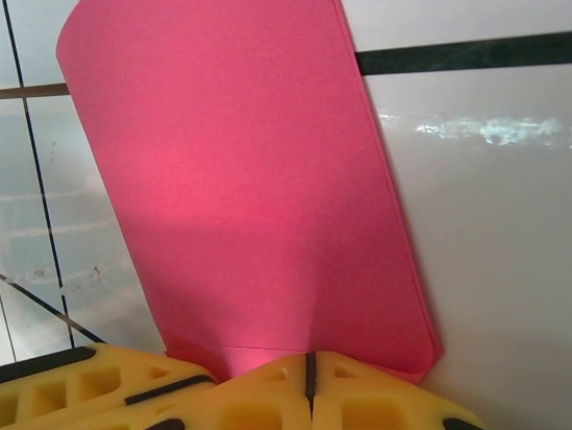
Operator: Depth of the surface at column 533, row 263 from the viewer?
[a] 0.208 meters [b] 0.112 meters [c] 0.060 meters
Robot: [c]
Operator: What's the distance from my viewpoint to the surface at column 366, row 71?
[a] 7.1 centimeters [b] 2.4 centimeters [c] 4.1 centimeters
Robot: [a]
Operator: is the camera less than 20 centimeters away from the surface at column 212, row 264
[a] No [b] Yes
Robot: [b]
